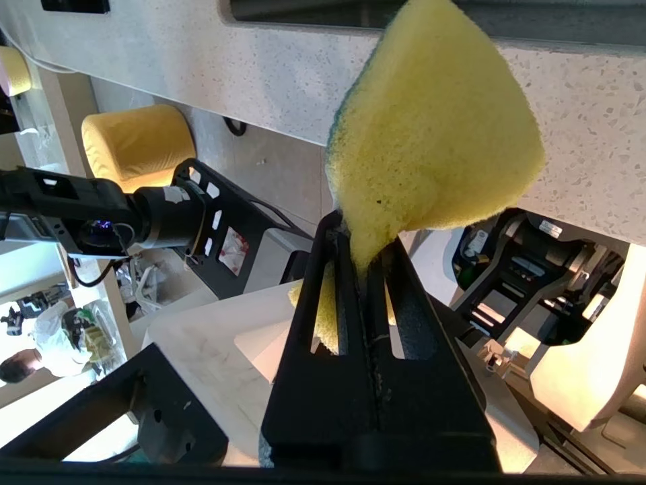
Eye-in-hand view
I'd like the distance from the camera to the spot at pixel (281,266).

0.53 meters

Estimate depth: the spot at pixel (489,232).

1.04 meters

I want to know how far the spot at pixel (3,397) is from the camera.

3.22 meters

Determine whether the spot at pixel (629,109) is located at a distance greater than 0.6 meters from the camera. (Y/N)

N

